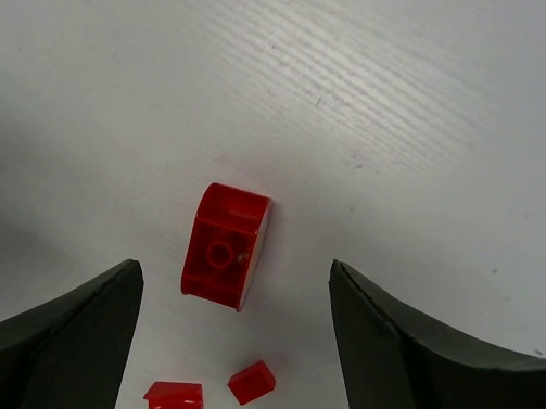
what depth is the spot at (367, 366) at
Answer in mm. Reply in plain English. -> Estimated at 101 mm.
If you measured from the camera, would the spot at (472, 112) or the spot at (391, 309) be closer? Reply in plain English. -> The spot at (391, 309), it seems.
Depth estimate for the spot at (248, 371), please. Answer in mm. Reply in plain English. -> Approximately 251 mm.
